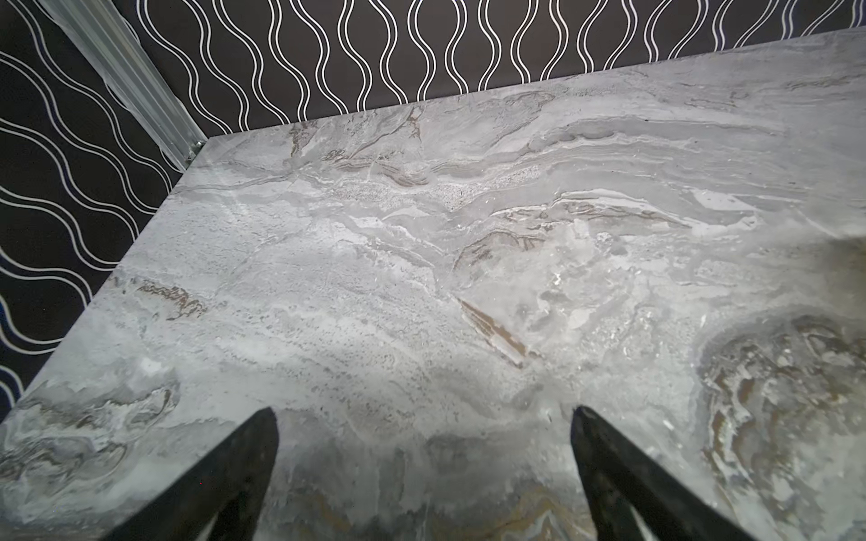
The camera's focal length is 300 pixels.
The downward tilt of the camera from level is 51 degrees.
